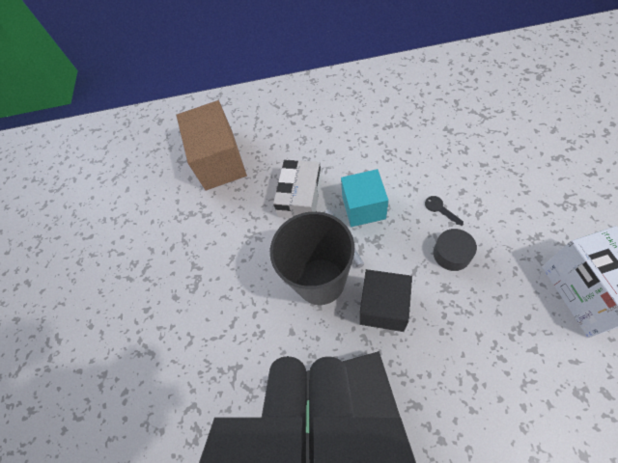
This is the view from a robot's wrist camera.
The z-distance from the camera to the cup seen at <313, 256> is 44 cm.
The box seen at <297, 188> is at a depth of 47 cm.
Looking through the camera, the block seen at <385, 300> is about 38 cm away.
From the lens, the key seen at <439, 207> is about 47 cm away.
